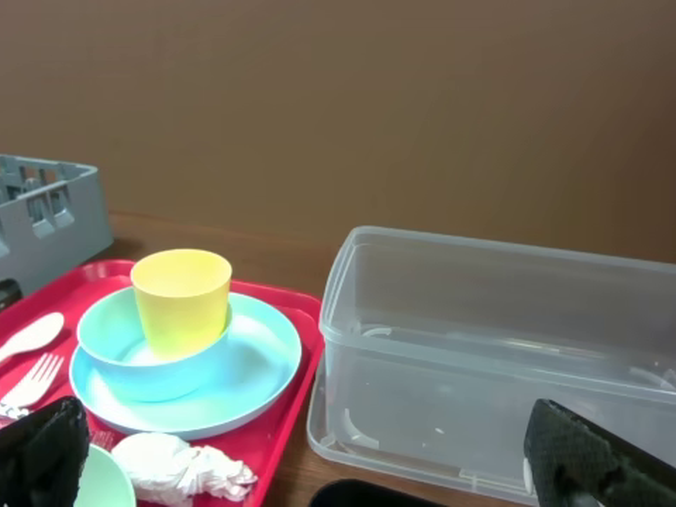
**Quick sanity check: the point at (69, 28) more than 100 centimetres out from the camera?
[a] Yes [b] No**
[b] No

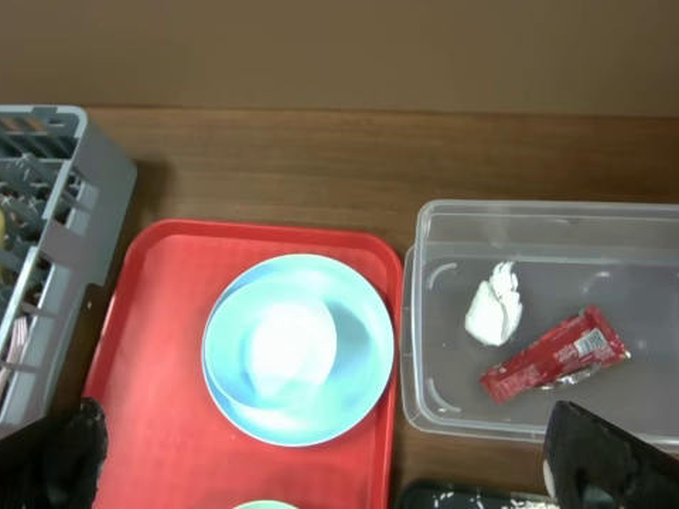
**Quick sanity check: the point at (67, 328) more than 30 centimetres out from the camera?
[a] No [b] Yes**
[b] Yes

